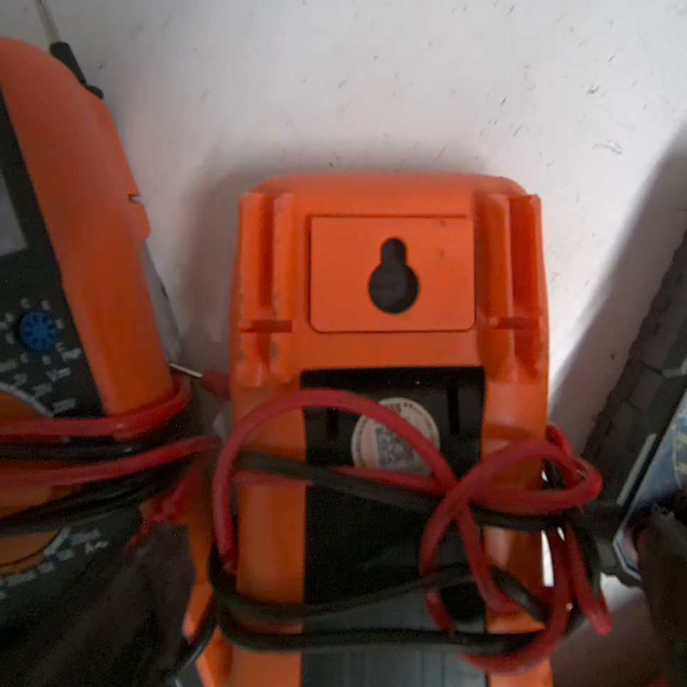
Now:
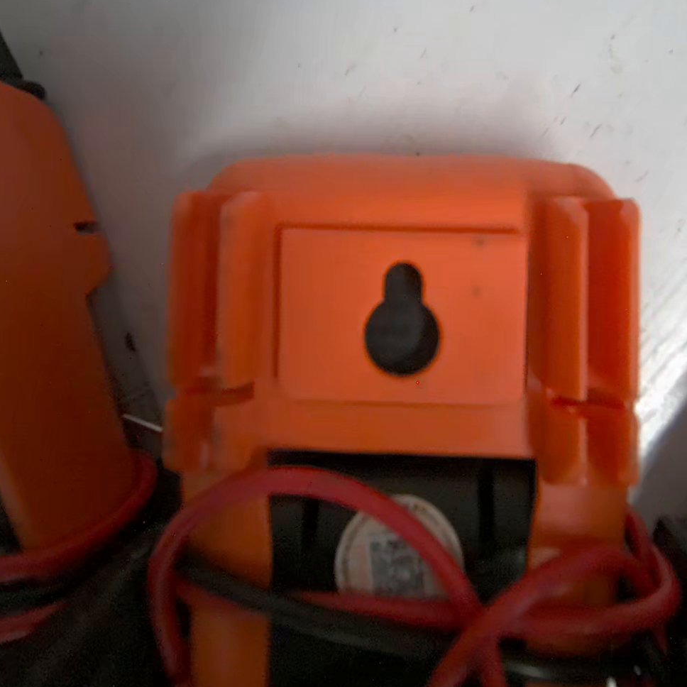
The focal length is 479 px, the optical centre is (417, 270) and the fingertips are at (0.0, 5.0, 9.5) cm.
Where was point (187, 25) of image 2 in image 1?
[219, 50]
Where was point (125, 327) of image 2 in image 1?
[159, 279]
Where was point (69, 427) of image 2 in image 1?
[134, 335]
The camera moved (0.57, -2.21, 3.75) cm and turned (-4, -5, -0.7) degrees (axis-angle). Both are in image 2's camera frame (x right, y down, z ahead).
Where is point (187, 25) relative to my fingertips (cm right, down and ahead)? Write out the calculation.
Match in image 1: (219, 50)
Lens distortion: small
Corrected for the turn = (219, 50) rotated by (4, 5, 0.7) degrees = (263, 14)
Parallax in x = 263 - 187 = 76 px
Pixels from centre = 263 - 417 = -154 px
Depth = (focal length * move right - pixels from centre * move ahead) / parallax = (479 * 0.57 - (-154) * 3.75) / 76 = (273.03 - (-577.5)) / 76 = 850.53 / 76 = 11.2 cm
Right of the camera ≈ -5.4 cm
Down from the camera ≈ -5.4 cm
Offset = (right, down, depth) - fingertips = (-5.4, -5.4, 11.2) - (0.0, 5.0, 9.5) = (-5.4, -10.4, 1.7) cm
Between the fingers? no
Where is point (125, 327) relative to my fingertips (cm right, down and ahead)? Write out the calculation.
Match in image 1: (159, 279)
Lens distortion: small
Corrected for the turn = (159, 279) rotated by (4, 5, 0.7) degrees = (210, 243)
Parallax in x = 210 - 125 = 85 px
Pixels from centre = 210 - 417 = -207 px
Depth = (focal length * move right - pixels from centre * move ahead) / parallax = (479 * 0.57 - (-207) * 3.75) / 85 = (273.03 - (-776.25)) / 85 = 1049.28 / 85 = 12.3 cm
Right of the camera = (x - centre x) * depth / focal length = (125 - 417) * 12.3 / 479 = -7.5 cm
Down from the camera = (y - centre y) * depth / focal length = (327 - 270) * 12.3 / 479 = 1.5 cm
Offset = (right, down, depth) - fingertips = (-7.5, 1.5, 12.3) - (0.0, 5.0, 9.5) = (-7.5, -3.5, 2.8) cm
Between the fingers? no
